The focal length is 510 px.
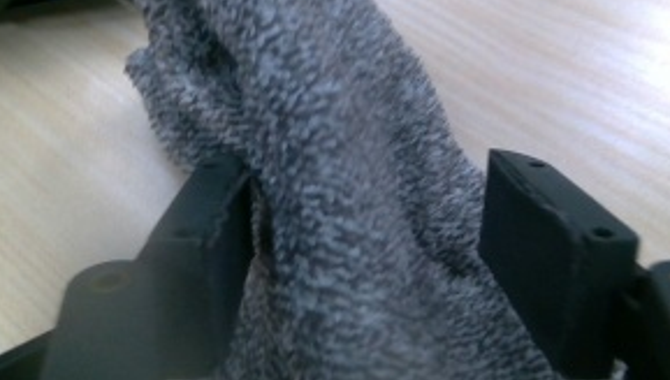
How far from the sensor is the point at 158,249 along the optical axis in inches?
2.68

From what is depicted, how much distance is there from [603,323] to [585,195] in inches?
0.77

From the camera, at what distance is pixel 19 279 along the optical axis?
12.5 cm

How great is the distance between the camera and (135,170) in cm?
14.2

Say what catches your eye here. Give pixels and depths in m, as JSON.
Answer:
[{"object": "grey knitted cloth", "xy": [344, 181], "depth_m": 0.085}]

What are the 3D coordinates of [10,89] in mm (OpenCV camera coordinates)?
(-100, -31, 150)

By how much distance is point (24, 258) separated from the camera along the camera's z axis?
5.02 inches

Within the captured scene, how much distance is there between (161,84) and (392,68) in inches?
2.31

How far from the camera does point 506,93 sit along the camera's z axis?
16.6cm

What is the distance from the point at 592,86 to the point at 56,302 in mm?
174

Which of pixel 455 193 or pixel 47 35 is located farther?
pixel 47 35

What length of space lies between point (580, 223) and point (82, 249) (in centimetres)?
11.6

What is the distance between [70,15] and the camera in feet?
0.545

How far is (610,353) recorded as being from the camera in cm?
7.5

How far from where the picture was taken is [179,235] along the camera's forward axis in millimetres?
70

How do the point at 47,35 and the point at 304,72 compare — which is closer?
the point at 304,72

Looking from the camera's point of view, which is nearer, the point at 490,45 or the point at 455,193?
the point at 455,193

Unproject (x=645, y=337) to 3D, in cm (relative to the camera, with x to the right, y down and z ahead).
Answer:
(4.0, 1.9, 6.6)
